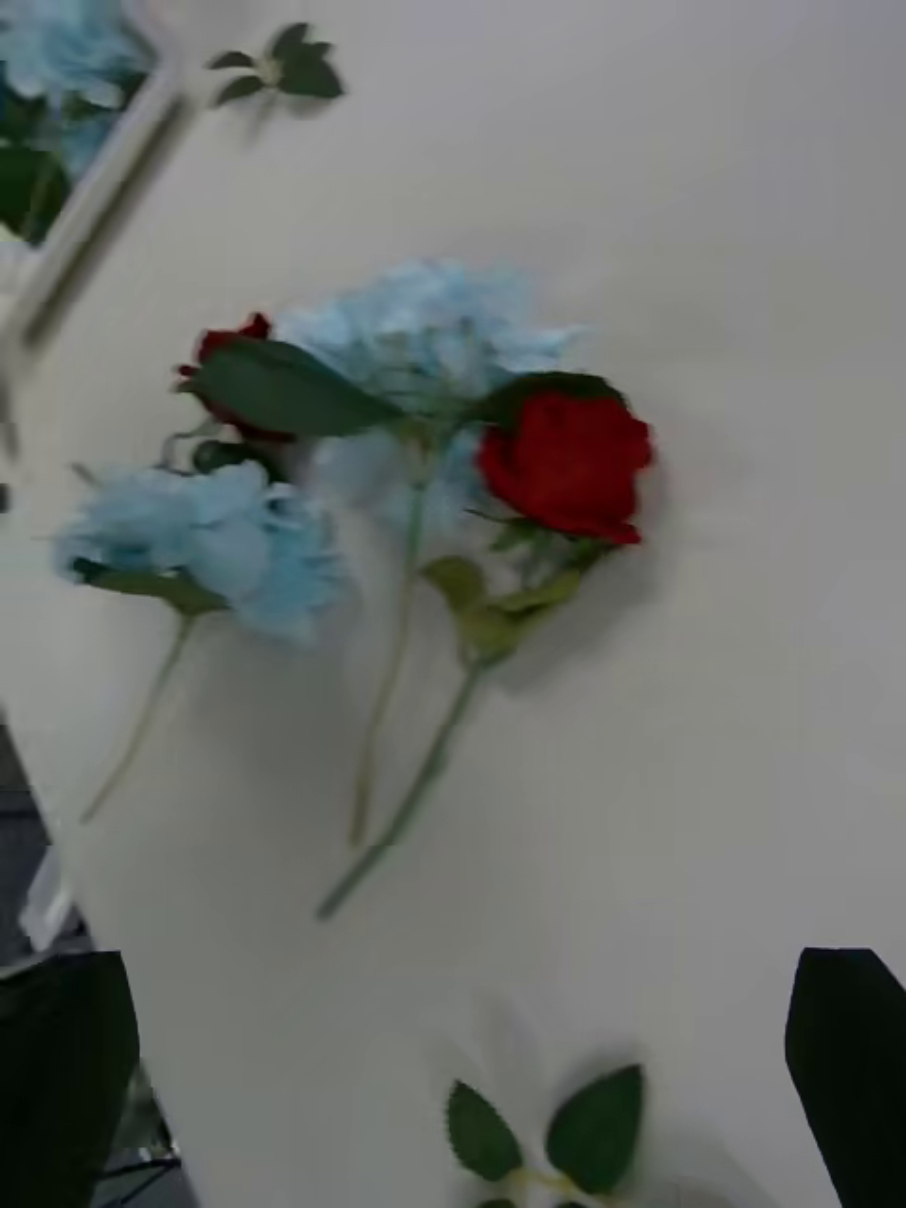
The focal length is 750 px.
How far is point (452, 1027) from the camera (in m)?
0.356
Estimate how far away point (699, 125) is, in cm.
40.9
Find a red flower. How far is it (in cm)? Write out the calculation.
Position in the image: (584, 463)
Edge pixels: (486, 435), (641, 469)
Size in the image = √((641 − 486)² + (469 − 435)²) = 159 px
Actual size ≈ 7.7 cm
Distance from the camera = focal length × actual size ÷ size in the image = 750 × 7.7 ÷ 159 = 36.3 cm
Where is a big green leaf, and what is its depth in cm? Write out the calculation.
Position in the image: (595, 1139)
Edge pixels: (556, 1115), (637, 1135)
Size in the image = √((637 − 556)² + (1135 − 1115)²) = 83 px
Actual size ≈ 3.4 cm
Distance from the camera = focal length × actual size ÷ size in the image = 750 × 3.4 ÷ 83 = 30.7 cm
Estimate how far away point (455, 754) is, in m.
0.391
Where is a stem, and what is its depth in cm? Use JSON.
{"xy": [435, 757], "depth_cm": 39.7}
